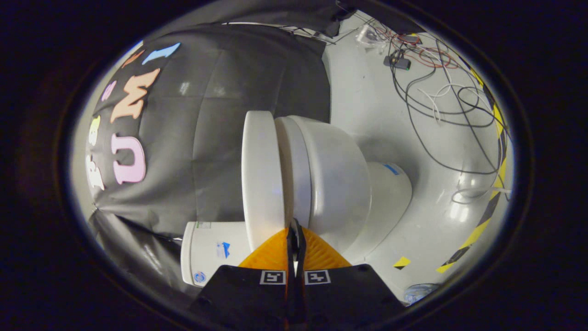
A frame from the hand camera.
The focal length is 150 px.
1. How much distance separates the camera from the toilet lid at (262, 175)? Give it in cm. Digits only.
13.2
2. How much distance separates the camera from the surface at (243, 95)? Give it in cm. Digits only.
55.4
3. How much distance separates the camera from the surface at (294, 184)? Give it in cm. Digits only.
14.3
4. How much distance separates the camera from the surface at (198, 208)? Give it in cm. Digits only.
62.2
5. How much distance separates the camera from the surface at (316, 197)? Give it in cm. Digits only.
14.2
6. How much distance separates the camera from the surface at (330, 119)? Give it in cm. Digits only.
75.4
